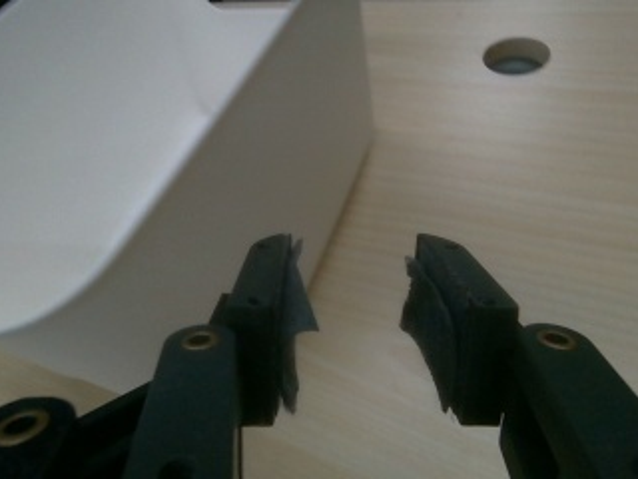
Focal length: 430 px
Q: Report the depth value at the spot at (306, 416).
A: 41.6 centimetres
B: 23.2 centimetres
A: B: 23.2 centimetres
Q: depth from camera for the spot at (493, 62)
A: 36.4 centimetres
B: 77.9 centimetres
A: A: 36.4 centimetres
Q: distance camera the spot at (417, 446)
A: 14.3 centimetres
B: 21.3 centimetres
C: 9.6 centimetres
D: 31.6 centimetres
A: B: 21.3 centimetres
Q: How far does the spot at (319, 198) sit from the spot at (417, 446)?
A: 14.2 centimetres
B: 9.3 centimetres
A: A: 14.2 centimetres
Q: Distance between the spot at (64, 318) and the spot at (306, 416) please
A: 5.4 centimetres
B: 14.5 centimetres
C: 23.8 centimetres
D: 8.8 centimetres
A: B: 14.5 centimetres
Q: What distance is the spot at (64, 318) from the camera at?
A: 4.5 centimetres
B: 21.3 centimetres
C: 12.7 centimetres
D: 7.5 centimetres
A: C: 12.7 centimetres
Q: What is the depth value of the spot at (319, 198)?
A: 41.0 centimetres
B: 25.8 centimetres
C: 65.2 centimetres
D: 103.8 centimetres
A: B: 25.8 centimetres
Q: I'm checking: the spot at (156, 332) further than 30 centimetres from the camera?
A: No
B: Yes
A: A: No
